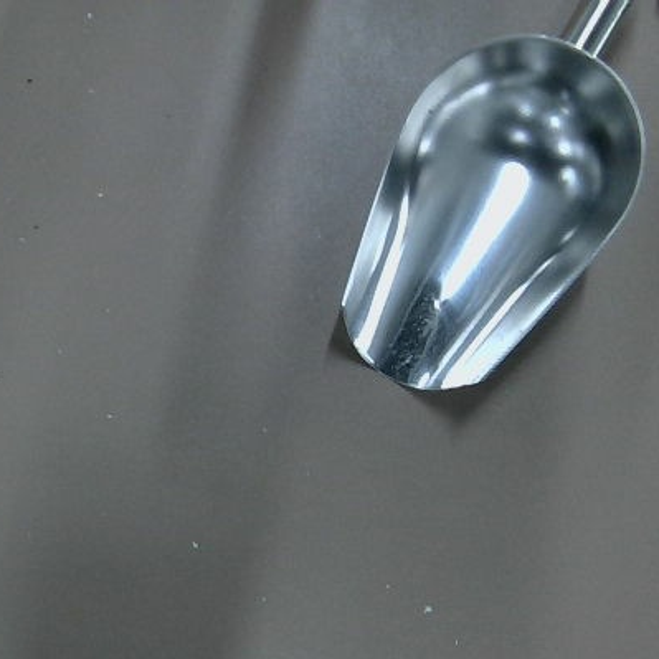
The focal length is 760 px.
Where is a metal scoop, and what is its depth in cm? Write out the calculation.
Position in the image: (514, 169)
Opposite edges: (409, 116), (595, 254)
Size in pixels = √((595 − 409)² + (254 − 116)²) = 232 px
Real size ≈ 9.5 cm
Depth = focal length × real size / size in pixels = 760 × 9.5 / 232 = 31.1 cm
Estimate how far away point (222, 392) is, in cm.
34.3
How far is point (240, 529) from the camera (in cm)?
33.4
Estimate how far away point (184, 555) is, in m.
0.333
